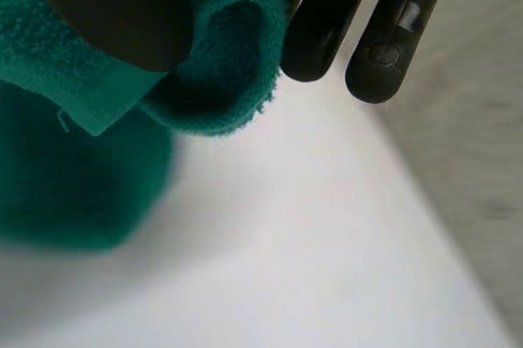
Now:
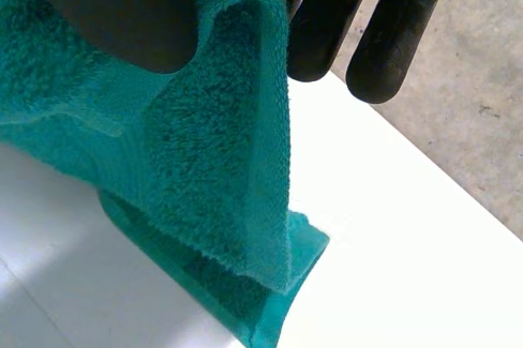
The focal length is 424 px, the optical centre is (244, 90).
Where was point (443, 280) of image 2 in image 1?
out of view
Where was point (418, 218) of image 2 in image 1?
out of view
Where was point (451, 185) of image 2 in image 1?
out of view
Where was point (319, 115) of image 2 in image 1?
[442, 301]
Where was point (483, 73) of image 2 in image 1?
out of view
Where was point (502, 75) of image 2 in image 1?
out of view
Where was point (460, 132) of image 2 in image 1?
out of view
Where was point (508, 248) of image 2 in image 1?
out of view
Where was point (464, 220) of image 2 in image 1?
out of view
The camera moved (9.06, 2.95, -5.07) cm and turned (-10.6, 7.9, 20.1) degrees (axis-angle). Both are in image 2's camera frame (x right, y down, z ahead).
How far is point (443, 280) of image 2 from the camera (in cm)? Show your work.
In image 1: out of view, so can't triangulate
Depth ≈ 39.1 cm
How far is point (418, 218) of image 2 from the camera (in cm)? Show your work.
In image 1: out of view, so can't triangulate
Depth ≈ 45.5 cm
